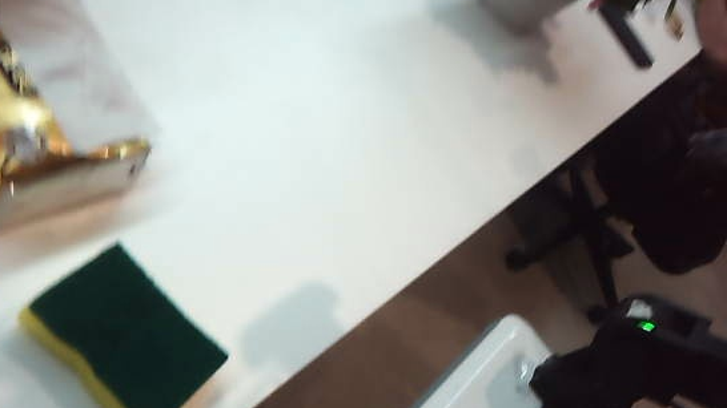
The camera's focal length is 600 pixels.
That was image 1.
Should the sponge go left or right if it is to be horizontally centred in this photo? Right.
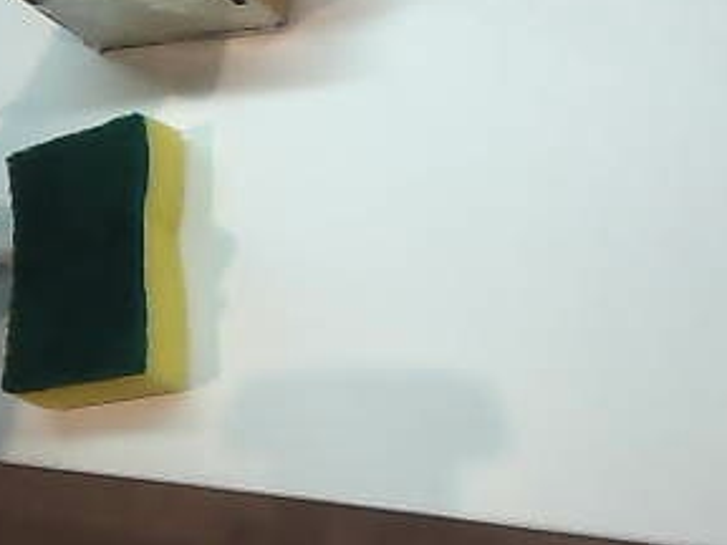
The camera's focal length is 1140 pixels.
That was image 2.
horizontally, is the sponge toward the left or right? Left.
